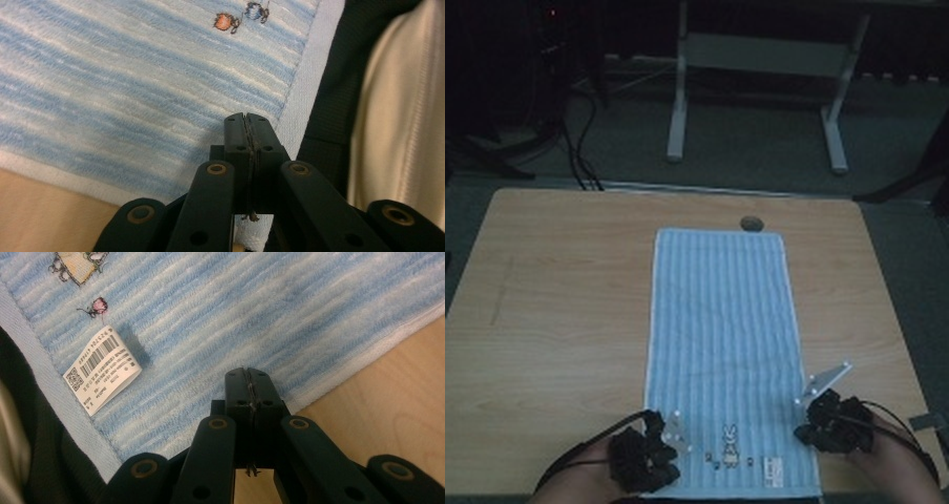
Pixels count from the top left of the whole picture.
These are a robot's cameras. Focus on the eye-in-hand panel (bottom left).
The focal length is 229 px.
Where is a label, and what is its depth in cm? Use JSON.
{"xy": [102, 366], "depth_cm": 13.5}
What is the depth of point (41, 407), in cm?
15.7
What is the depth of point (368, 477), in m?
0.057
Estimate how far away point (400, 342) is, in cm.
12.5
